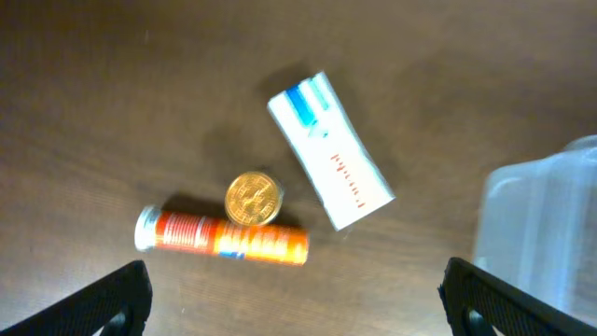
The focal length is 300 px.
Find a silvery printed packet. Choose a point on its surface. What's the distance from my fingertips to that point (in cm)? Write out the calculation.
Where the fingertips would meet: at (296, 276), depth ~ 9.5 cm
Silvery printed packet: at (305, 107), depth ~ 24.9 cm
Forward = object depth - fingertip depth = 24.9 - 9.5 = 15.4 cm
Right of the fingertips ~ 0.6 cm
Down from the fingertips ~ -8.4 cm
Straight-line distance = sqrt(forward**2 + right**2 + down**2) = sqrt(15.4**2 + 0.6**2 + (-8.4)**2) = 17.6 cm
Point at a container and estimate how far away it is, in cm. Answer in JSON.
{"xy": [558, 217], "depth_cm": 19.0}
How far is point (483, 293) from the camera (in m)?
0.075
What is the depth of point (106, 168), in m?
0.272
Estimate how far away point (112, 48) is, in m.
0.282
